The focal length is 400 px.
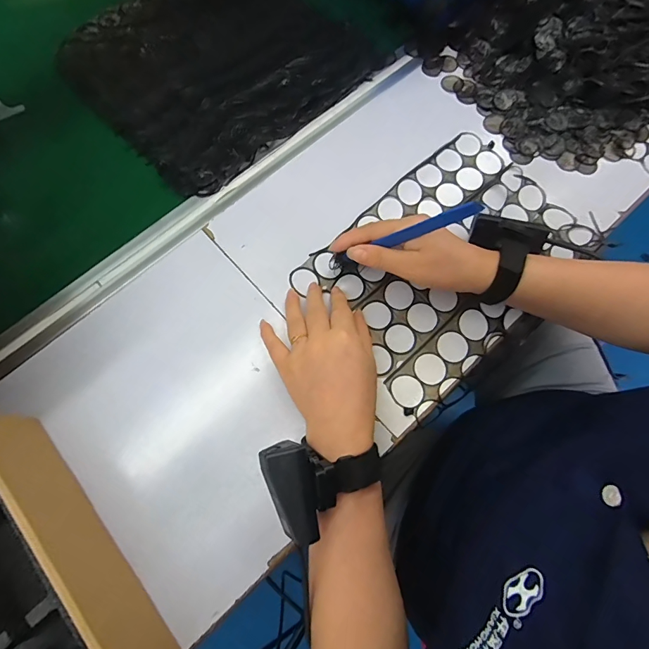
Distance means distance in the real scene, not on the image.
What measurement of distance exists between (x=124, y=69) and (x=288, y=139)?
216 millimetres

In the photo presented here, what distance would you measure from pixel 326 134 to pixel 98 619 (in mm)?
497

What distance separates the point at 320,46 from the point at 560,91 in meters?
0.299

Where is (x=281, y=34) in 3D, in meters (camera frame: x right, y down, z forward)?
(-0.055, -0.377, 0.522)

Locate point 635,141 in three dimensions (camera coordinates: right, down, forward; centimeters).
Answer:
(36.5, -21.6, 47.2)

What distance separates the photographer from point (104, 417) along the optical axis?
0.381 metres

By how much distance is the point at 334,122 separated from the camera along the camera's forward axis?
480mm

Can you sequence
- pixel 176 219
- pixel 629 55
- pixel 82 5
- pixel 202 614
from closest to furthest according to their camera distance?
1. pixel 202 614
2. pixel 176 219
3. pixel 629 55
4. pixel 82 5

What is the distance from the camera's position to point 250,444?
1.241 feet

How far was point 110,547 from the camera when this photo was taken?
33.9 cm

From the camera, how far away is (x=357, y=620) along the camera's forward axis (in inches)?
11.54

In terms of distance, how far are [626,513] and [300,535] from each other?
0.649 ft

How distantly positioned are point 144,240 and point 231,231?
9.4 centimetres

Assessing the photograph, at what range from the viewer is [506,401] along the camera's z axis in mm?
489

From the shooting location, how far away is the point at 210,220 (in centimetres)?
43.5

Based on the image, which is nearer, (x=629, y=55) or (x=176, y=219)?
(x=176, y=219)

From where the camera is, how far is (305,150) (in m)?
0.469

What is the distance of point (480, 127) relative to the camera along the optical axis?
478 mm

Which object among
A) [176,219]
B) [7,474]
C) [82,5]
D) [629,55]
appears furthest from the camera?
[82,5]

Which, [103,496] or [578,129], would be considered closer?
[103,496]

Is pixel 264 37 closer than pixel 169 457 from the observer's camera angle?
No

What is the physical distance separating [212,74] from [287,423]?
431 mm

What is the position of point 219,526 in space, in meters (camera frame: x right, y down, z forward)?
(-0.092, 0.178, 0.355)
